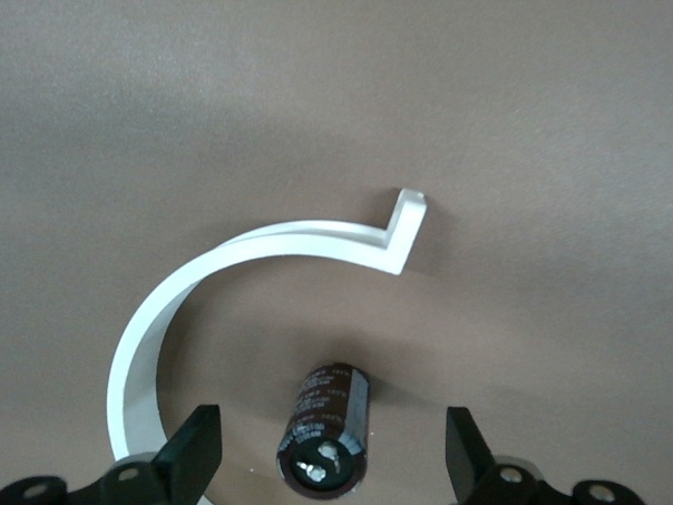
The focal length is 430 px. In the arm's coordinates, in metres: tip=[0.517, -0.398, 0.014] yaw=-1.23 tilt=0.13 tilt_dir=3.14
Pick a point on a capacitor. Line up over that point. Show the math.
Capacitor: pixel (323, 446)
Spot straight below the gripper: (333, 435)
Gap right in the picture ≈ 0.000 m
Gap up in the picture ≈ 0.011 m (measured in the arm's xy plane; from this camera angle, the point appears below the landing spot)
Picture right, in the arm's axes = (cos(yaw), sin(yaw)) = (cos(-1.23), sin(-1.23)) = (0.334, -0.942)
Picture up, in the arm's axes = (-sin(yaw), cos(yaw)) = (0.942, 0.334)
Move = gap right × picture right + gap up × picture up = 0.000 × (0.334, -0.942) + 0.011 × (0.942, 0.334) = (0.010, 0.004) m
New position = tip + move = (0.517, -0.398) + (0.010, 0.004) = (0.527, -0.394) m
Distance to move = √(0.010² + 0.004²) = 0.011 m
Lined up before the move (within 0.02 m)? 0.011 < 0.02, so yes
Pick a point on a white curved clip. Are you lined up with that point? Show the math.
White curved clip: pixel (382, 250)
Spot straight below the gripper: (333, 435)
Gap right in the picture ≈ 0.019 m
Gap up in the picture ≈ 0.073 m
Picture right, in the arm's axes = (cos(yaw), sin(yaw)) = (cos(-1.23), sin(-1.23)) = (0.334, -0.942)
Picture up, in the arm's axes = (-sin(yaw), cos(yaw)) = (0.942, 0.334)
Move = gap right × picture right + gap up × picture up = 0.019 × (0.334, -0.942) + 0.073 × (0.942, 0.334) = (0.075, 0.006) m
New position = tip + move = (0.517, -0.398) + (0.075, 0.006) = (0.592, -0.392) m
Distance to move = √(0.075² + 0.006²) = 0.075 m
Lined up (within 0.02 m)? 0.075 ≥ 0.02, so no
